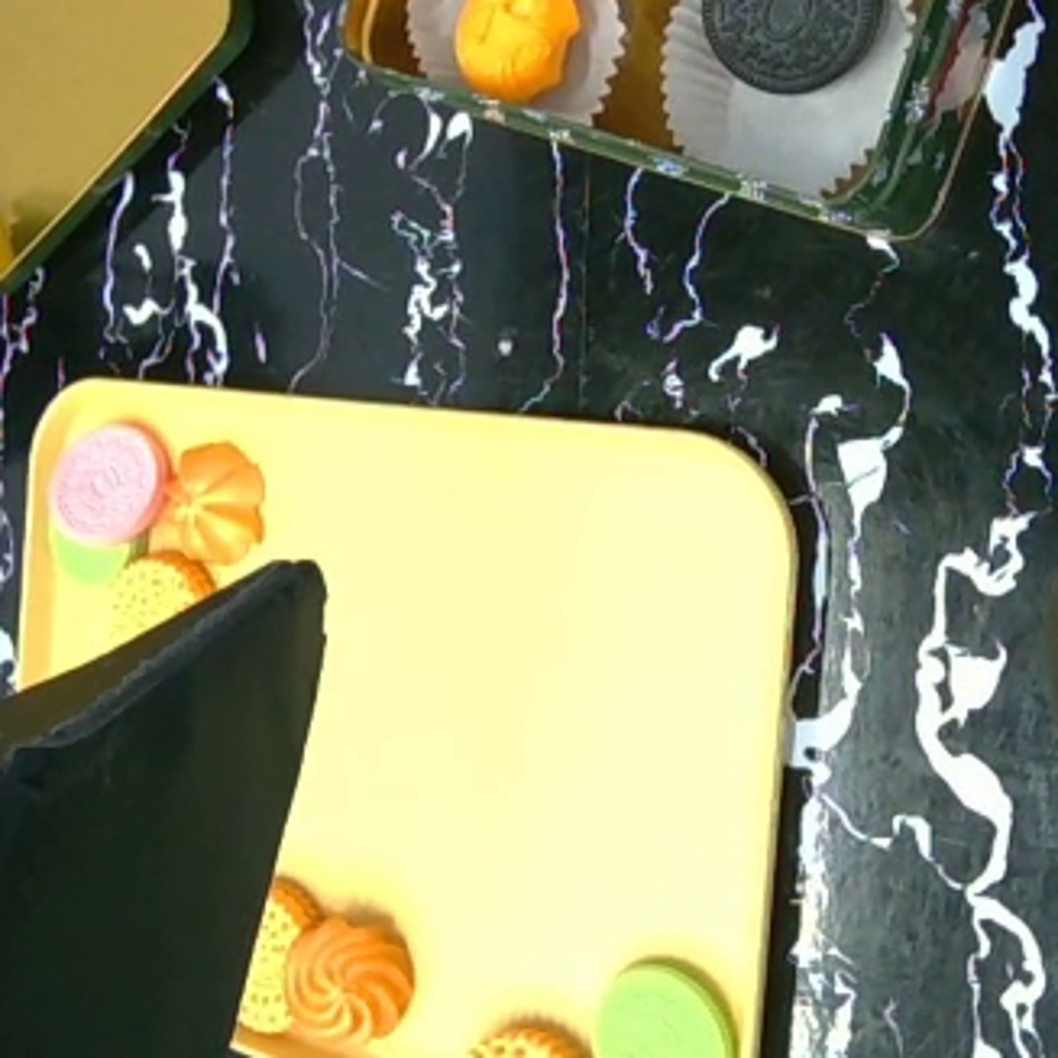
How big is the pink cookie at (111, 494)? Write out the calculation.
Physical size ≈ 4.3 cm
Endpoints: (111, 425), (111, 545)
Apparent size = 545 - 425 = 120 px
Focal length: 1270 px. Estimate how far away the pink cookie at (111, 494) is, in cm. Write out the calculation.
Depth = focal length * physical size / apparent size = 1270 * 4.3 / 120 = 45.5 cm
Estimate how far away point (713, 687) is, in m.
0.359
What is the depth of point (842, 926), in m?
0.345
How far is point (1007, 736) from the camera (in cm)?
32.6
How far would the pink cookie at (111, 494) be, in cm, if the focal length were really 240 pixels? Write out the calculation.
Depth = focal length * physical size / apparent size = 240 * 4.3 / 120 = 8.6 cm
